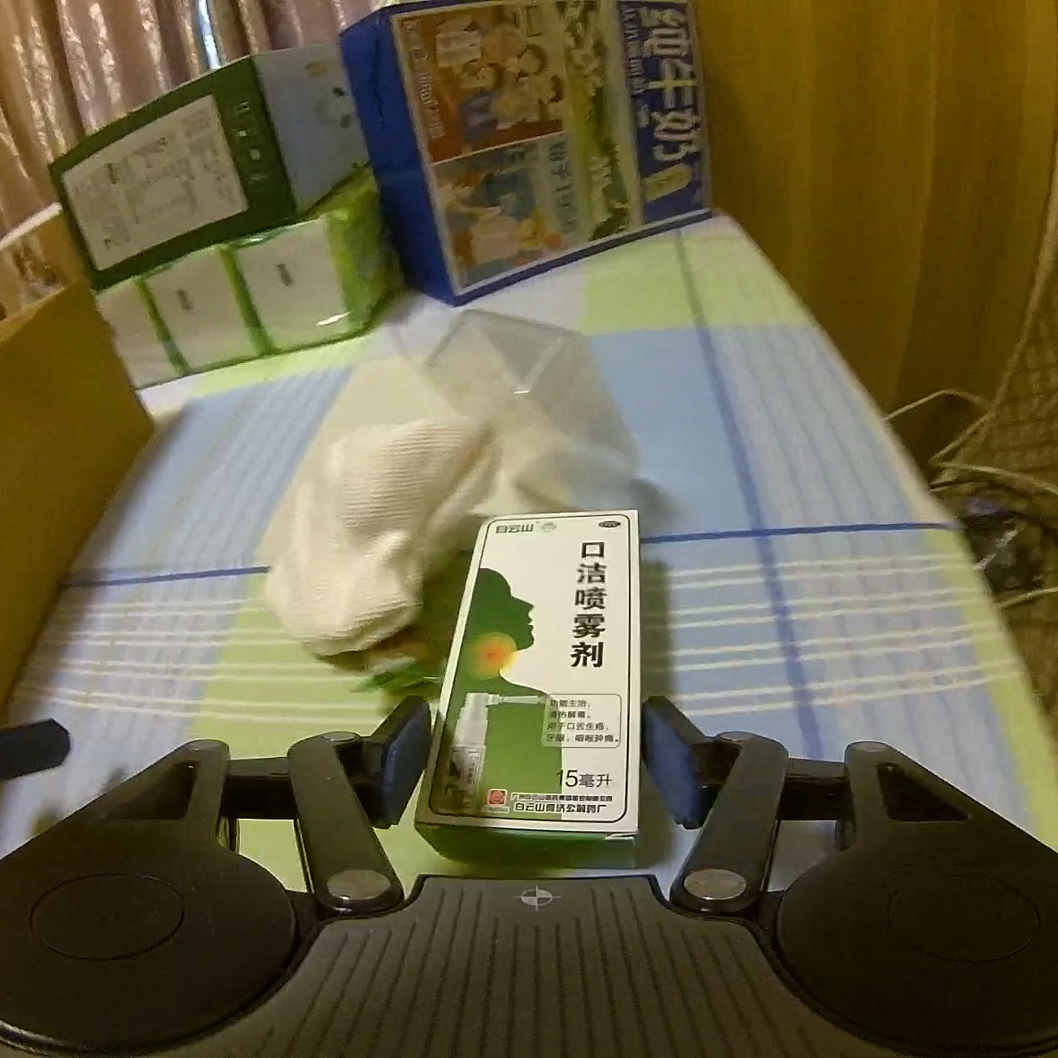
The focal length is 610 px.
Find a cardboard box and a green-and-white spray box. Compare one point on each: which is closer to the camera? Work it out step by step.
Cardboard box: at (50, 376), depth ≈ 26.4 cm
Green-and-white spray box: at (539, 710), depth ≈ 14.2 cm
Compare the depths: 14.2 < 26.4
Closer: green-and-white spray box
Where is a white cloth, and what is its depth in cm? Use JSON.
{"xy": [381, 501], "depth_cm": 20.0}
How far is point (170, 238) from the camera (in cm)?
34.1
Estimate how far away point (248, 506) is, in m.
0.29
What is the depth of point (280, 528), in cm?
27.9
